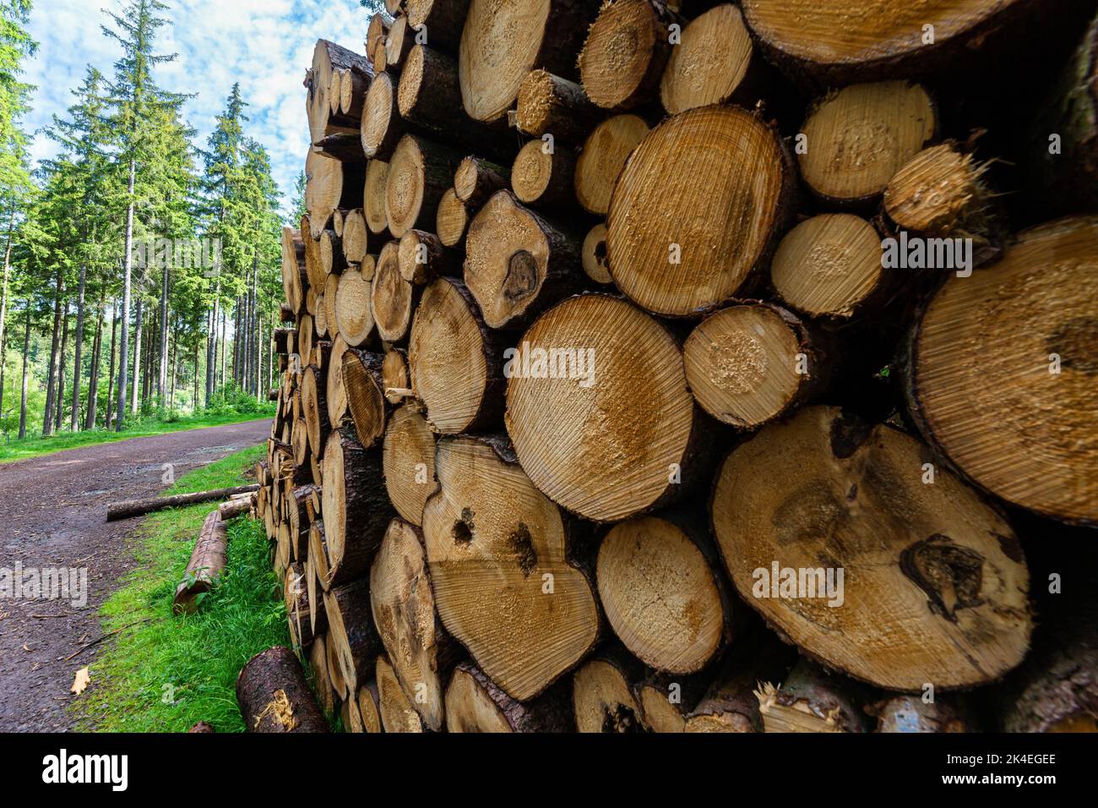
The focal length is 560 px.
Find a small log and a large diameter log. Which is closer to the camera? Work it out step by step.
Small log: pixel (277, 695), depth ~ 157.4 cm
Large diameter log: pixel (875, 543), depth ~ 75.0 cm
Depths: 75.0 < 157.4
Closer: large diameter log
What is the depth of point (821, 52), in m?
0.74
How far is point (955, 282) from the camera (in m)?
0.69
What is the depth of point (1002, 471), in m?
0.68
